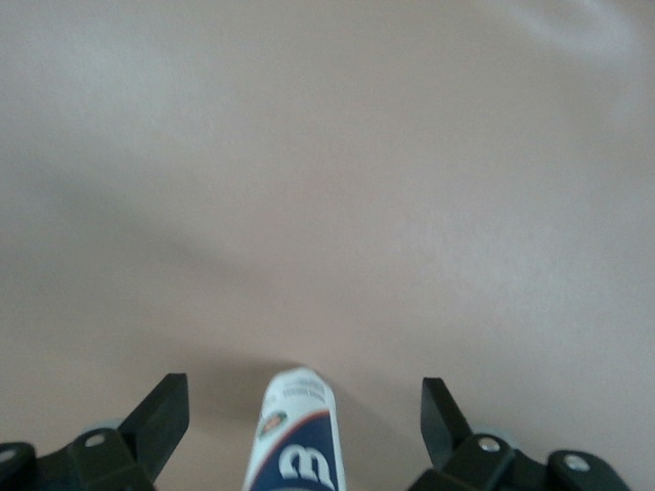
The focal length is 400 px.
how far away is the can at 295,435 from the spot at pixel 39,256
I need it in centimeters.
32.3 cm
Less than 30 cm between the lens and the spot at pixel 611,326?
no
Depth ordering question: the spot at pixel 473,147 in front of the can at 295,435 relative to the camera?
no
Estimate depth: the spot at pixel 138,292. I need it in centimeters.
41.4 cm
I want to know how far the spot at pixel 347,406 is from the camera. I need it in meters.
0.439 m
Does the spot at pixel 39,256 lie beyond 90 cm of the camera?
no
